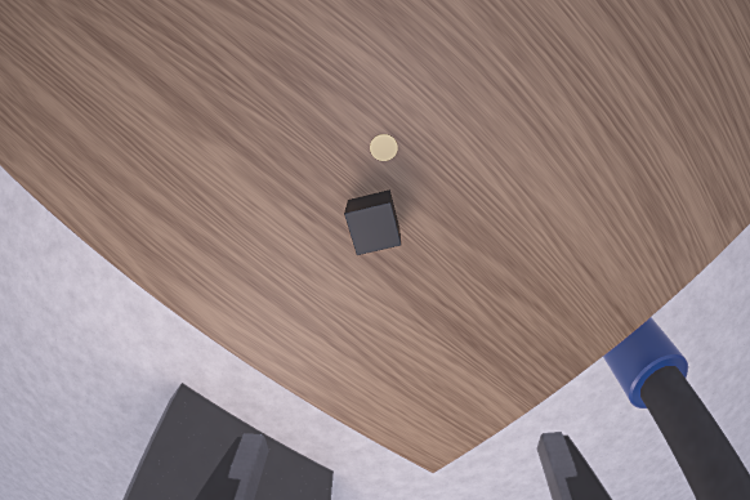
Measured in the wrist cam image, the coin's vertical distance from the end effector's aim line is 5.1 cm up.
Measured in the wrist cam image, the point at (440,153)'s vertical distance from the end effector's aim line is 4.6 cm up.
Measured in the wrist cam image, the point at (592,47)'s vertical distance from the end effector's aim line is 14.7 cm up.
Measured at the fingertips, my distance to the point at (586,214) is 31.2 cm.
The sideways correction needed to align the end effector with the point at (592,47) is 15.5 cm right.
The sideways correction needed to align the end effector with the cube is 2.1 cm left.
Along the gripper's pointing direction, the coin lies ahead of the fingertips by 25.1 cm.
